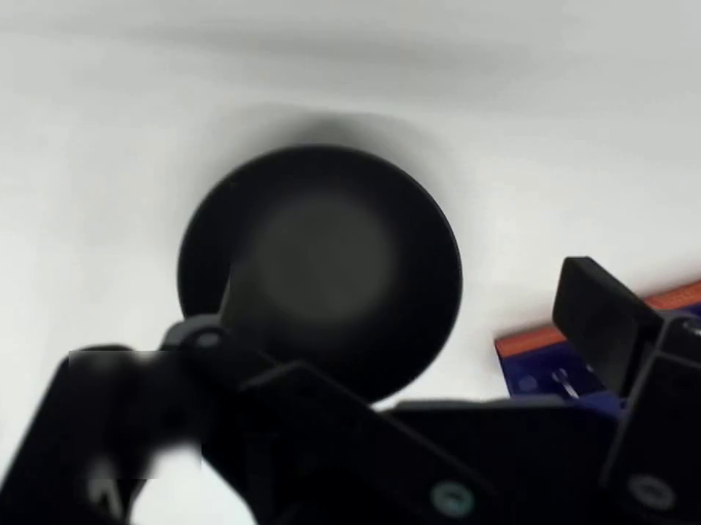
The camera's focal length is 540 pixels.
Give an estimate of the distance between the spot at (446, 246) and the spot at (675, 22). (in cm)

20.1

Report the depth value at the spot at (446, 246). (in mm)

335

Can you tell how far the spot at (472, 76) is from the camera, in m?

0.358

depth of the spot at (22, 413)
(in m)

0.426

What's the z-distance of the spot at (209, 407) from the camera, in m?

0.099

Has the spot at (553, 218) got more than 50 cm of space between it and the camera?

No.

